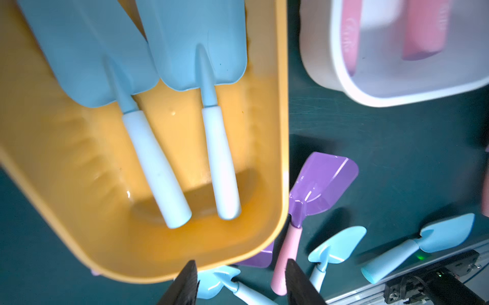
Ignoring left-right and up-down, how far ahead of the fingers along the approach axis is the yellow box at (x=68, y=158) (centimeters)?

Looks like 5.3cm.

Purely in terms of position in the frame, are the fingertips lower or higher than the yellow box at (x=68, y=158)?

The fingertips are lower in the frame.

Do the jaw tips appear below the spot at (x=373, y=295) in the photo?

No.

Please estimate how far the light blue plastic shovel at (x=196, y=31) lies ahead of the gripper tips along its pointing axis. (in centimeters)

Close to 10.0cm.

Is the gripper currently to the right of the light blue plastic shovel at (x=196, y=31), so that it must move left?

Yes.

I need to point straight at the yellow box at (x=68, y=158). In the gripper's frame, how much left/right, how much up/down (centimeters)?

Shift 13.0cm left and 3.2cm up.

